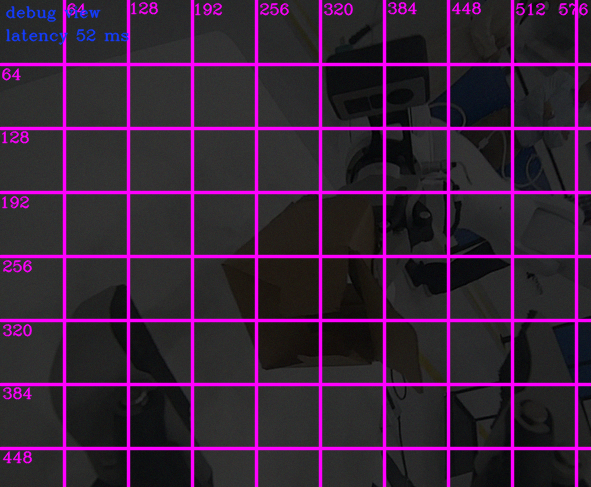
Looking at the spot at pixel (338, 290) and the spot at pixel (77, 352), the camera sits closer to the spot at pixel (77, 352).
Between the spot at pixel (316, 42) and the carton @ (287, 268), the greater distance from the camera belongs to the spot at pixel (316, 42).
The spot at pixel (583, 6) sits 4.989 m from the camera.
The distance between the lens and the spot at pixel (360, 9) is 2.625 m.
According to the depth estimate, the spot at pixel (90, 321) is 0.090 m from the camera.
